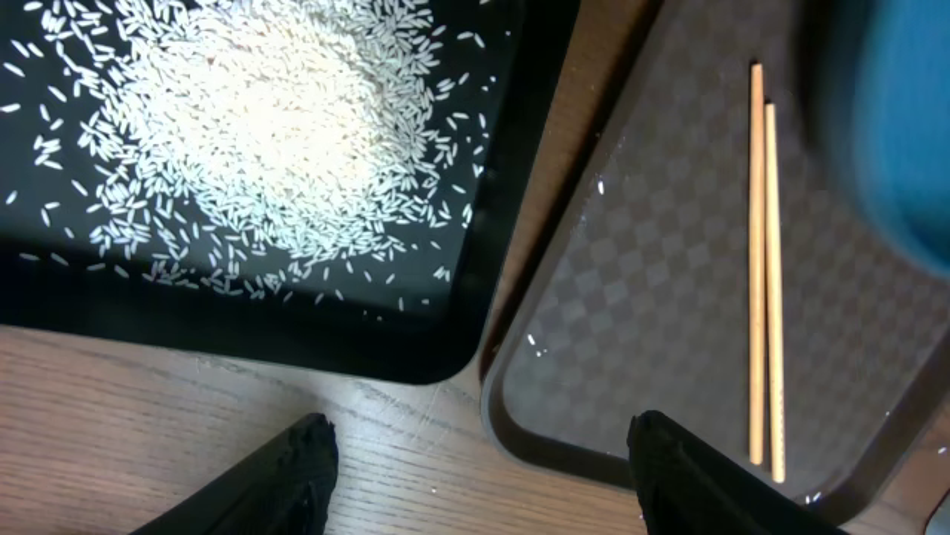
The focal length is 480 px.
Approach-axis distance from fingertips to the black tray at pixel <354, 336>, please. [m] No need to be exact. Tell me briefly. I'd say 0.12 m.
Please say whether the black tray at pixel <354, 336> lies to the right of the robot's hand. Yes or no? No.
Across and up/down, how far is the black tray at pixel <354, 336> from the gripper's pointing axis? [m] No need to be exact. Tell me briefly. Shift 0.06 m to the left and 0.06 m down.
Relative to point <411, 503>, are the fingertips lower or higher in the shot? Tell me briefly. In the shot, the fingertips appear higher than point <411, 503>.
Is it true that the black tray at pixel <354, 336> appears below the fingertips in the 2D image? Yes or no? No.
